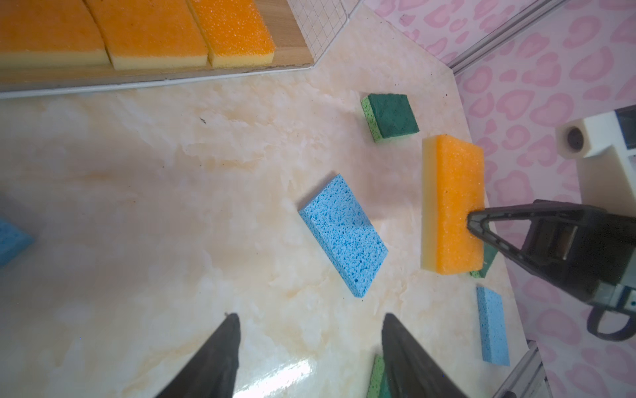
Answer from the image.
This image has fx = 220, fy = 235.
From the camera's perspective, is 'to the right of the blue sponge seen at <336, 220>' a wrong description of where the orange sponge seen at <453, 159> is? No
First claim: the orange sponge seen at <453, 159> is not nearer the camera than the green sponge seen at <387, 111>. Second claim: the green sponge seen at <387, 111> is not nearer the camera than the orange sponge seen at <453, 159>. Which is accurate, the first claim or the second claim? The second claim
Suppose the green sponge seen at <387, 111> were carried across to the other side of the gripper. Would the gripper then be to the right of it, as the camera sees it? Yes
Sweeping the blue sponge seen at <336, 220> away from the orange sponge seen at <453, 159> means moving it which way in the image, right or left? Left
